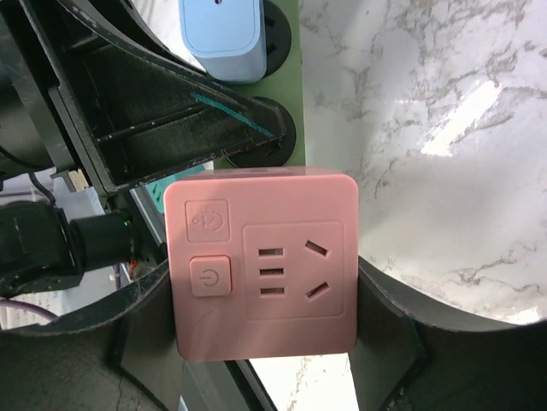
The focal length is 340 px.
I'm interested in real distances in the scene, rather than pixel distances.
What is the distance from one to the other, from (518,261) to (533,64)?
80mm

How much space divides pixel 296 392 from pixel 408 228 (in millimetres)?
163

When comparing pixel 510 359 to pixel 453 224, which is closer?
pixel 510 359

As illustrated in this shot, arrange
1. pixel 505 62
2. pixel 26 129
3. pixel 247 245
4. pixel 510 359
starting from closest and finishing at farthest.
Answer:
pixel 510 359
pixel 247 245
pixel 505 62
pixel 26 129

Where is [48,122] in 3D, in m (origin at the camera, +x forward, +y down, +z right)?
(0.142, -0.036, -0.096)

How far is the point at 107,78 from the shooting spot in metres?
0.14

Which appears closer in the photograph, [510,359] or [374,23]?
[510,359]

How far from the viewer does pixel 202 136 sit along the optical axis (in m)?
0.15

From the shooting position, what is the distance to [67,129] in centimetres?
13.9

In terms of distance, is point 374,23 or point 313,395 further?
point 313,395

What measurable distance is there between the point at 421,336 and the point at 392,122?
0.436 ft

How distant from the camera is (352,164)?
192 millimetres

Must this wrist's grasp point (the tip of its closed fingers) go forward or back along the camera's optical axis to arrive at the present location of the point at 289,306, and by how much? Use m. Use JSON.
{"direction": "back", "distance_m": 0.046}

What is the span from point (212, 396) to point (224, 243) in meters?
0.30

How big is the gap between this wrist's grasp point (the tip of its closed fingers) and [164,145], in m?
0.07

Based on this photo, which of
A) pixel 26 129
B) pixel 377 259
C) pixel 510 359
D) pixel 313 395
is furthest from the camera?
pixel 313 395

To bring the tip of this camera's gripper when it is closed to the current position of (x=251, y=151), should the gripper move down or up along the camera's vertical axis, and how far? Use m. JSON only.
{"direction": "up", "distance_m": 0.048}

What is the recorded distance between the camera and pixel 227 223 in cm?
10.2

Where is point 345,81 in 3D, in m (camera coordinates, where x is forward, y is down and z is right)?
(0.187, -0.070, 0.042)

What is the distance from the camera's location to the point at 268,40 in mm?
162

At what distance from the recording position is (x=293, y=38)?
6.41 inches

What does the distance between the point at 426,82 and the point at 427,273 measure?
0.09 meters

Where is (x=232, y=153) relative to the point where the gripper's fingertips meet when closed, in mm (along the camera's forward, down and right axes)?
(5, -45, -16)

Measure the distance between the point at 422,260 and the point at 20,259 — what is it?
0.33 m

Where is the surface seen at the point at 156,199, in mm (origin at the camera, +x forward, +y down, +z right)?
(302, -6, -104)

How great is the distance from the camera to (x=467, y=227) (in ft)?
0.51

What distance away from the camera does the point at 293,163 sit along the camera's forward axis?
0.550 ft
